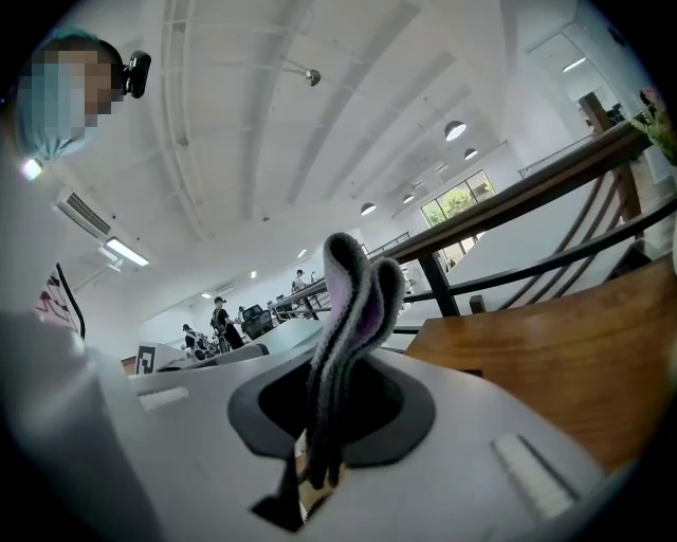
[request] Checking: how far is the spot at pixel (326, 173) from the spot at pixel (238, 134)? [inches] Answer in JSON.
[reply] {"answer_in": 113.5}
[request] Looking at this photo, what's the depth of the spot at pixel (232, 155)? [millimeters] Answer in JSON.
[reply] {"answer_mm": 2540}
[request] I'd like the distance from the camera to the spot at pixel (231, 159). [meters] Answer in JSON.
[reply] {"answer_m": 2.616}
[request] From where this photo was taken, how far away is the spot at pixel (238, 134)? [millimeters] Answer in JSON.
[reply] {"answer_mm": 2210}
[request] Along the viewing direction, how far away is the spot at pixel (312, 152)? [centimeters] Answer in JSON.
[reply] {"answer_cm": 366.1}
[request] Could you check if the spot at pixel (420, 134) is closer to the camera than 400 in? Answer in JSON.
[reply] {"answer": true}
